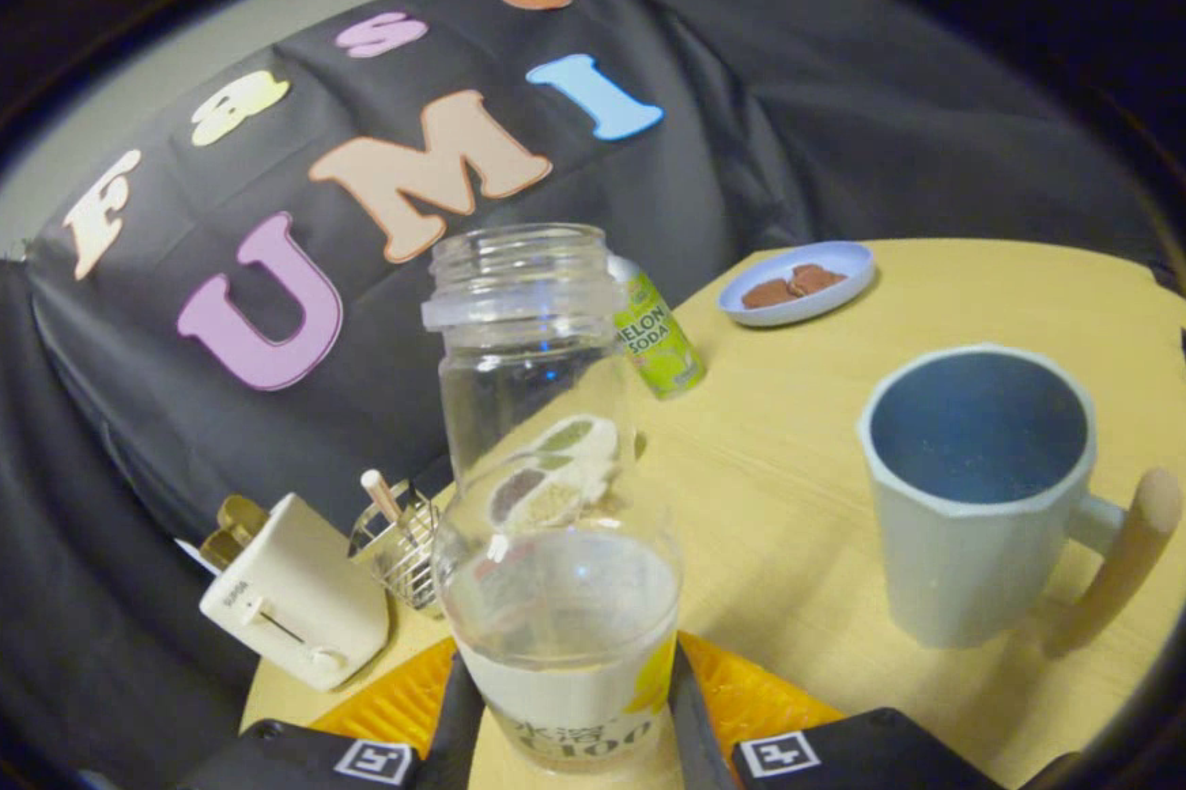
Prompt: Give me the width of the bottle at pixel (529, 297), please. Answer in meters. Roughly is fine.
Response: ~0.04 meters

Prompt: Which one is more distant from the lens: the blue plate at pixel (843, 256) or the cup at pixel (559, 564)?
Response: the blue plate

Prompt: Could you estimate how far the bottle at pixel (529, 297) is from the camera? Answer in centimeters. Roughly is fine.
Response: ~8 centimeters

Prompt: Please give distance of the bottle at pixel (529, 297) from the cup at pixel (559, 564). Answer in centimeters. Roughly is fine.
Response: ~6 centimeters

